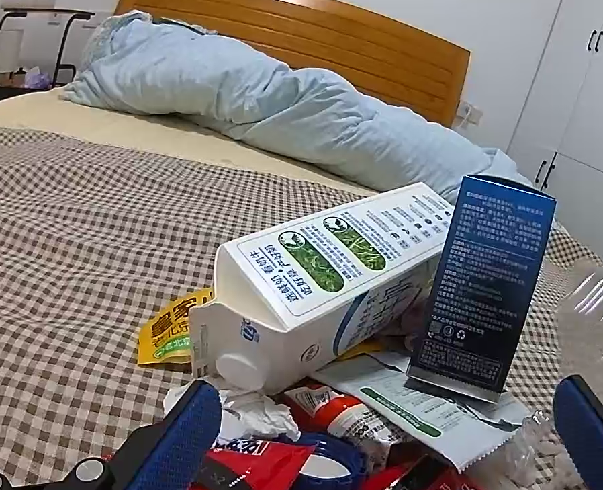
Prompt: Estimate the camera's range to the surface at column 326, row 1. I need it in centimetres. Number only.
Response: 172.9

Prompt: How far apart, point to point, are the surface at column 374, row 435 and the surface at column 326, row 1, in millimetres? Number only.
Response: 1978

